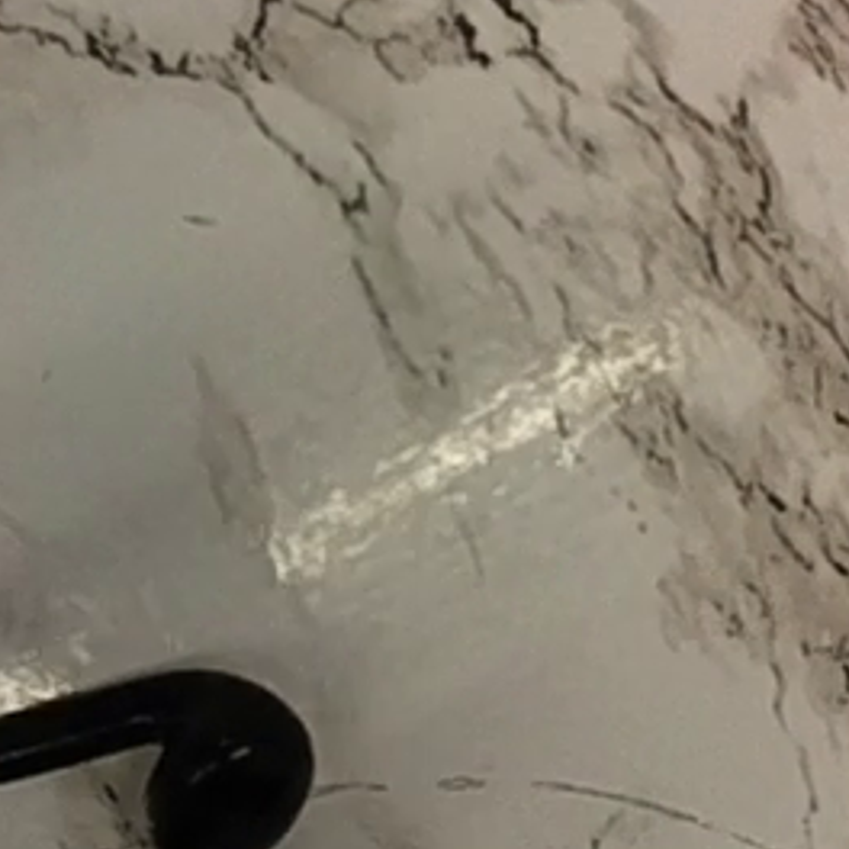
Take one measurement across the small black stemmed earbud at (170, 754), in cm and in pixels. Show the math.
Real size ≈ 2.6 cm
Opposite edges: (51, 702), (299, 810)
Size in pixels = √((299 − 51)² + (810 − 702)²) = 270 px
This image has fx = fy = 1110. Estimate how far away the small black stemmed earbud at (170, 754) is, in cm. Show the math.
Depth = focal length × real size ÷ size in pixels = 1110 × 2.6 ÷ 270 = 10.7 cm
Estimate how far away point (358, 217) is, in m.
0.11
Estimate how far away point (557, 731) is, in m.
0.11
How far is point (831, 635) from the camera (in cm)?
11.2
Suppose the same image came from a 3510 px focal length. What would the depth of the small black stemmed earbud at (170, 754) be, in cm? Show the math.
Depth = focal length × real size ÷ size in pixels = 3510 × 2.6 ÷ 270 = 33.8 cm
